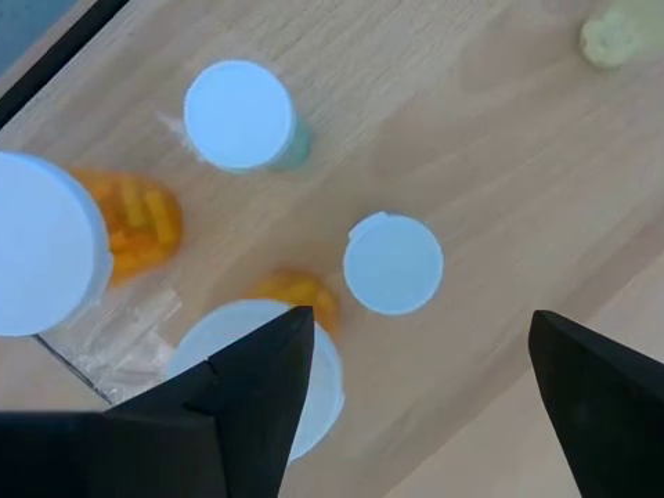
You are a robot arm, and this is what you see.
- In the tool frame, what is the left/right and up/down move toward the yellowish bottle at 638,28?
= 8.8 cm to the right; 7.8 cm up
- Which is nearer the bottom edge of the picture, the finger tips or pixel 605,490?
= pixel 605,490
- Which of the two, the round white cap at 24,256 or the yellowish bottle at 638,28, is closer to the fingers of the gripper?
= round white cap
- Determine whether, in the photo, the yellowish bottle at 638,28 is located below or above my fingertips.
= above
